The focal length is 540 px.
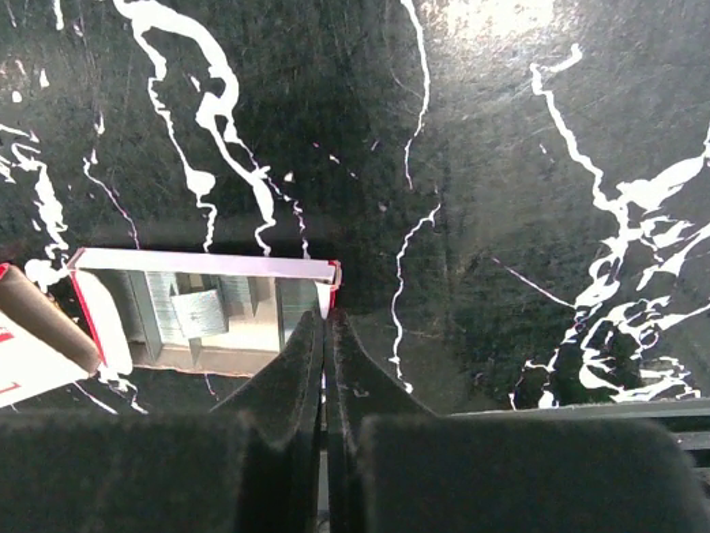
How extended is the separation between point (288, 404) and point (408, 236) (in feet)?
0.22

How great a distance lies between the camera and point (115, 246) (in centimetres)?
13.9

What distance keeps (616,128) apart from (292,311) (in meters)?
0.09

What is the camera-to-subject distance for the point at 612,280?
0.499 ft

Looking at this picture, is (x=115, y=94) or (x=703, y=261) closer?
(x=115, y=94)

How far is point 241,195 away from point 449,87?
0.180 feet

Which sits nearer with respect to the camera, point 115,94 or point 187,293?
point 115,94

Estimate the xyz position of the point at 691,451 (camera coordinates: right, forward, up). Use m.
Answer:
(0.131, 0.215, -0.072)

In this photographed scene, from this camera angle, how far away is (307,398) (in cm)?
8.7

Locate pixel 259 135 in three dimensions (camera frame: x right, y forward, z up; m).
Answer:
(-0.022, 0.121, 0.030)

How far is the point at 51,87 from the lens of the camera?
4.40 inches

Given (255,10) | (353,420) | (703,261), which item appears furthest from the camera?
(703,261)

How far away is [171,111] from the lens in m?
0.12

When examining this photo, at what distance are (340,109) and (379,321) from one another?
2.63 inches

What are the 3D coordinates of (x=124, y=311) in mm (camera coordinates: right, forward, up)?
(-65, 148, -13)

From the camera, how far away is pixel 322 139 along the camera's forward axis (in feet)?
0.40

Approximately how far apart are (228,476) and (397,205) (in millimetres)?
107

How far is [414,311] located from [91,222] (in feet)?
0.30

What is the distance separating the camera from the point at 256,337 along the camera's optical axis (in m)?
0.16

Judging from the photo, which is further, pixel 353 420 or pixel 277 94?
pixel 277 94

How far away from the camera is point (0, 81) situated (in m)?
0.11

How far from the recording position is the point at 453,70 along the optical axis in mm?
113

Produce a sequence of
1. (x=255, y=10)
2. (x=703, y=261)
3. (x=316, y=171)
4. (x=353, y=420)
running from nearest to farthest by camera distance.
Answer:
(x=353, y=420)
(x=255, y=10)
(x=316, y=171)
(x=703, y=261)
